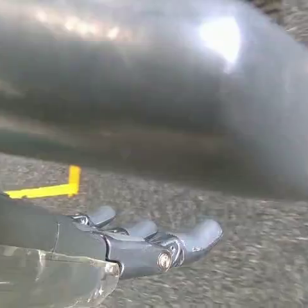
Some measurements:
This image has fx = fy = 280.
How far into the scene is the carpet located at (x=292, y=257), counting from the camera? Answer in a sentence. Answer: The carpet located at (x=292, y=257) has a depth from the camera of 277 mm.
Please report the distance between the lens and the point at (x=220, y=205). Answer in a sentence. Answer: From the viewpoint of this photo, the point at (x=220, y=205) is 326 mm away.
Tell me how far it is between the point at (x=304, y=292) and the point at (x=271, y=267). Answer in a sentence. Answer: A straight line from the point at (x=304, y=292) to the point at (x=271, y=267) would be 35 mm long.
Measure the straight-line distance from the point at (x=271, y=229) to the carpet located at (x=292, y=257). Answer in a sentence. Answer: The point at (x=271, y=229) and the carpet located at (x=292, y=257) sit about 32 mm from each other.
